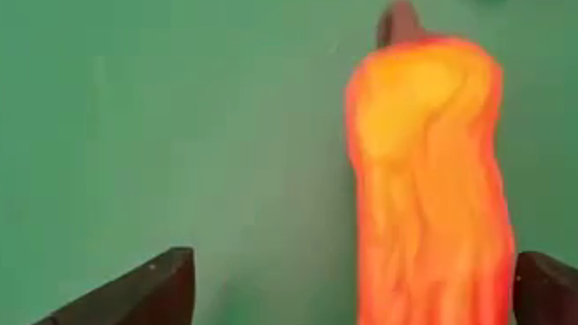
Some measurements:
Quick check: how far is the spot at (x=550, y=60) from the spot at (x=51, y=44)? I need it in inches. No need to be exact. The vector from the spot at (x=550, y=60) to the spot at (x=51, y=44) has a length of 5in.
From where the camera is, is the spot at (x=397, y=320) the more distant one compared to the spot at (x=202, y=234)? no
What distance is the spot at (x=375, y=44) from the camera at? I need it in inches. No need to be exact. The distance between the lens and the spot at (x=375, y=44) is 6in.
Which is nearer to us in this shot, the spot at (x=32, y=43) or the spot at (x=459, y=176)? From the camera's viewpoint, the closer of the spot at (x=32, y=43) and the spot at (x=459, y=176) is the spot at (x=459, y=176).
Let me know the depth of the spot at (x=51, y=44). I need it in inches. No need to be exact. Seen from the camera, the spot at (x=51, y=44) lies at a depth of 6in.
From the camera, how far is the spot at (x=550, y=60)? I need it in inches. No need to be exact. The scene depth at the spot at (x=550, y=60) is 6in.
